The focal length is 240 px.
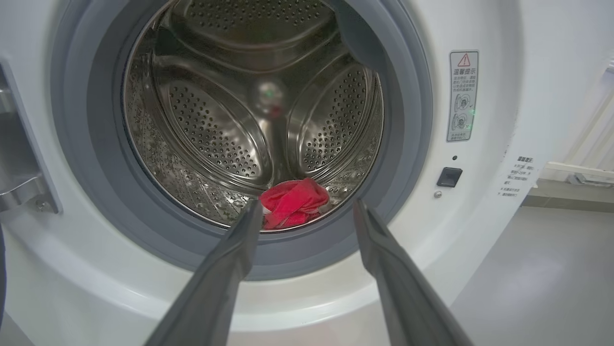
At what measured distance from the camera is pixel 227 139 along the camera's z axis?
0.537 metres

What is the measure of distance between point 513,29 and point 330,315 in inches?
13.89

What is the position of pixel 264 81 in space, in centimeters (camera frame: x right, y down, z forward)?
(-9.0, -17.9, 49.0)

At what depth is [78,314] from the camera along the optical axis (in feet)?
0.847

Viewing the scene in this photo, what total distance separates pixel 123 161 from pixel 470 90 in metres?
0.335

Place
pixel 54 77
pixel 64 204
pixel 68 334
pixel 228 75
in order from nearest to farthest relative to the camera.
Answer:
1. pixel 54 77
2. pixel 64 204
3. pixel 68 334
4. pixel 228 75

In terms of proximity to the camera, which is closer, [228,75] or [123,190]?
[123,190]

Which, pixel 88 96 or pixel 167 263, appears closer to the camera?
pixel 88 96

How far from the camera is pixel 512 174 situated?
0.224m

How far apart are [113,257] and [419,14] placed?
14.43 inches

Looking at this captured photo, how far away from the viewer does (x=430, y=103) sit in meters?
0.200

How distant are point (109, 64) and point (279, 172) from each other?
1.418 ft

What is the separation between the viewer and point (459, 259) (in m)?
0.275

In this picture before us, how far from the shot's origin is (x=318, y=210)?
1.076ft

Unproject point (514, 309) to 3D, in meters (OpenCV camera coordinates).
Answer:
(0.580, 0.398, 0.619)

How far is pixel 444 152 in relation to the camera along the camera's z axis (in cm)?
22.6

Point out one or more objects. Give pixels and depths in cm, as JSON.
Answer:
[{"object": "drum", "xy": [216, 120], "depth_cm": 50.7}, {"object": "warning label", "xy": [463, 96], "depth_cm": 20.0}]

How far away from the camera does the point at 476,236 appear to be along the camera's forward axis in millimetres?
259
